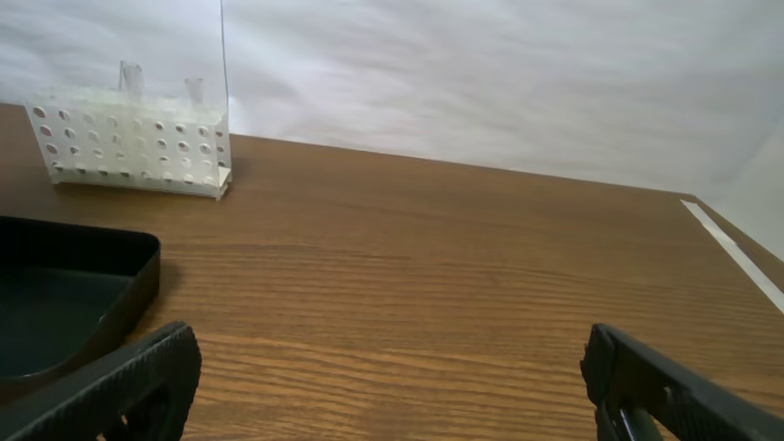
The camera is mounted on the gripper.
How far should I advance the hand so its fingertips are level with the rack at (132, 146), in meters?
0.306 m
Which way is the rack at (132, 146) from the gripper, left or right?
left
